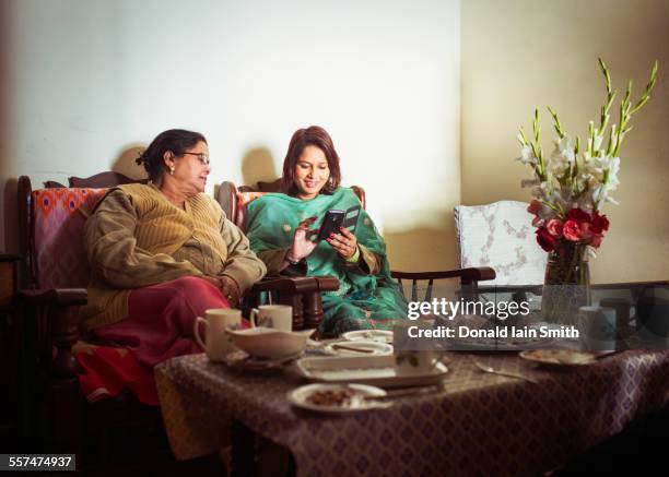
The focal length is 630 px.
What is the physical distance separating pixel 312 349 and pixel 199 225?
3.61ft

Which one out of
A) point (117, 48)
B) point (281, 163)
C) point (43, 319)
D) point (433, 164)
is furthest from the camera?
point (433, 164)

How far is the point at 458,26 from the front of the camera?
144 inches

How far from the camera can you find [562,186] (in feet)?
5.60

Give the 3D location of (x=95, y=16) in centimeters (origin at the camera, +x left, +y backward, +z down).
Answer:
(94, -248, -87)

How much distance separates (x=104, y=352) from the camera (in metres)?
1.80

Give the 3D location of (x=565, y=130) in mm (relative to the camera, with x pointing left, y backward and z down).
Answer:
(-1122, -3059, -525)

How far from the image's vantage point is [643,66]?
8.91 feet

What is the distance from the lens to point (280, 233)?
260 cm

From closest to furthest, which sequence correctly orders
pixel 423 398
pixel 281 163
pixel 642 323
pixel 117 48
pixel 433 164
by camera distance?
pixel 423 398 → pixel 642 323 → pixel 117 48 → pixel 281 163 → pixel 433 164

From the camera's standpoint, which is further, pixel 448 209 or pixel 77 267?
pixel 448 209

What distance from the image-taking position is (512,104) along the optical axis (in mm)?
3361

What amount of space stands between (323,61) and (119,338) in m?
1.82

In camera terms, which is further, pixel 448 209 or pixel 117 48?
pixel 448 209

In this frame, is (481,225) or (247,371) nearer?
(247,371)

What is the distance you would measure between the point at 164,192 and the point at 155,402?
908 millimetres

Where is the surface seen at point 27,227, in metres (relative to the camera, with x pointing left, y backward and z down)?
(1.06, -2.17, -0.04)

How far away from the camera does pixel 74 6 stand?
95.7 inches

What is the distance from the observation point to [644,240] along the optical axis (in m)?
2.71

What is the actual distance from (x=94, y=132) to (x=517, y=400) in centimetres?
199

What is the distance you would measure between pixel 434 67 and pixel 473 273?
1.63 meters

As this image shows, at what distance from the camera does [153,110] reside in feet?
8.59

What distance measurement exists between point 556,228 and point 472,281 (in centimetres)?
74
